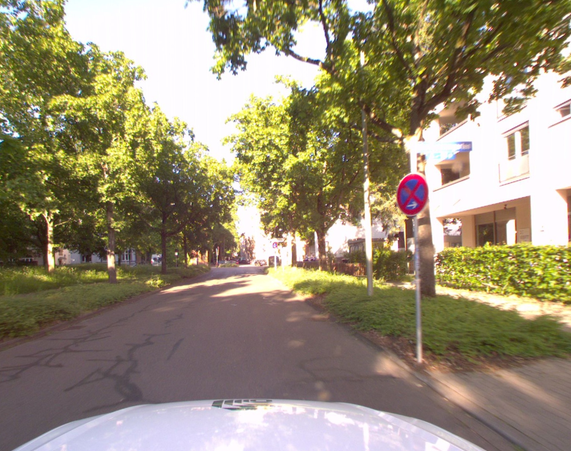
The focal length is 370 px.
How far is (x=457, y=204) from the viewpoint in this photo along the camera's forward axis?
2194 cm

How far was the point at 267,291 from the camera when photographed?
17522 millimetres

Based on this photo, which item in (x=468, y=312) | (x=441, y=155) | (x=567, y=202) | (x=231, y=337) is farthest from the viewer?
(x=567, y=202)

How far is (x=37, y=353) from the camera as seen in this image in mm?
5940

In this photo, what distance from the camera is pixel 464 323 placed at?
6257mm

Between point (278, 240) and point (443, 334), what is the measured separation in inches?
1203

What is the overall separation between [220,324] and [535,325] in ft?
19.5

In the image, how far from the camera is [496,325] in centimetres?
591

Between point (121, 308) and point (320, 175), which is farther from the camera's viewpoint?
point (320, 175)

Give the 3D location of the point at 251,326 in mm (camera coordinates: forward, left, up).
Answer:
(8214, 812, -2284)

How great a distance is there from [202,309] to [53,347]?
5.26 m

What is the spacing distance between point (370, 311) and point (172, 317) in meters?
5.40

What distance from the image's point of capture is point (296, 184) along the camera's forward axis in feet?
61.3

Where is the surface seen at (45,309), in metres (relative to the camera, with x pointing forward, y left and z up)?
(8.39, 6.06, -2.06)

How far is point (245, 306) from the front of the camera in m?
12.1

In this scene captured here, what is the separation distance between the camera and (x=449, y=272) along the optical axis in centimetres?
1502

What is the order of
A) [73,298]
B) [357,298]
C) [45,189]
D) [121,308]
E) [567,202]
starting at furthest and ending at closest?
[567,202]
[45,189]
[121,308]
[73,298]
[357,298]

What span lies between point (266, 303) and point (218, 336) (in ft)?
19.1

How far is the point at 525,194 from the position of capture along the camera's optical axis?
17050mm

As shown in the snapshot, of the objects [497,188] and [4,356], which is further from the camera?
[497,188]

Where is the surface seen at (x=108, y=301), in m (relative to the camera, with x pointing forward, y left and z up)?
(12.29, 6.39, -2.65)

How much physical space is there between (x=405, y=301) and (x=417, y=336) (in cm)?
208

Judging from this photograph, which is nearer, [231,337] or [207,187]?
[231,337]
